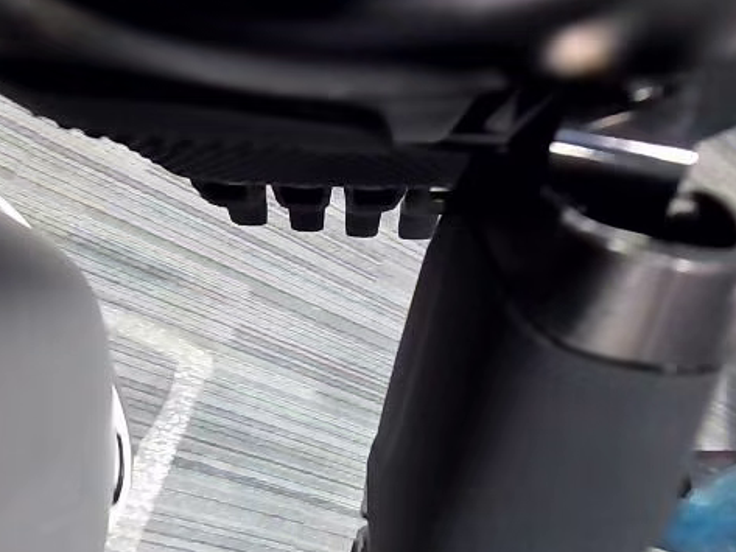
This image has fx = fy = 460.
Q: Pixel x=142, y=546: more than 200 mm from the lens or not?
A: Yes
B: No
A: A: Yes
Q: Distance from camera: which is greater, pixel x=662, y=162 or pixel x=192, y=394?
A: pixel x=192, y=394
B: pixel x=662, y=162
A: A: pixel x=192, y=394
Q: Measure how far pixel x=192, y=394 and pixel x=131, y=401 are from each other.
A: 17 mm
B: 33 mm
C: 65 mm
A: C: 65 mm
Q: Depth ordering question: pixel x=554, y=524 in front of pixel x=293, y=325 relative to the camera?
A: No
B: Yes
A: B: Yes
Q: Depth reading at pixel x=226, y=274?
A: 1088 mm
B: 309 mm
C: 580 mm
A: C: 580 mm
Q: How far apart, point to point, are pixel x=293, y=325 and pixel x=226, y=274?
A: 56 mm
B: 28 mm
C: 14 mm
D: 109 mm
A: D: 109 mm
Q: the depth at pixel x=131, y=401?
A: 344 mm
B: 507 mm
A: B: 507 mm
